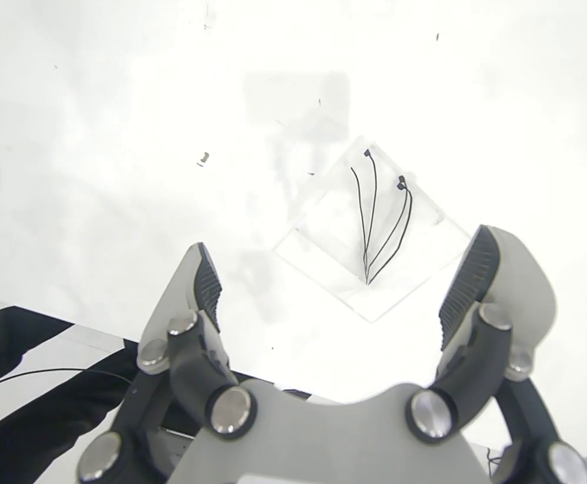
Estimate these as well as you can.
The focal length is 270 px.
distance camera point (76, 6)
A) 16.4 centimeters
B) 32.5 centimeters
A)
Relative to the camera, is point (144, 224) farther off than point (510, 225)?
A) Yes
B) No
A)
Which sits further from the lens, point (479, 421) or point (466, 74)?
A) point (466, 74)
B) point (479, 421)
B)
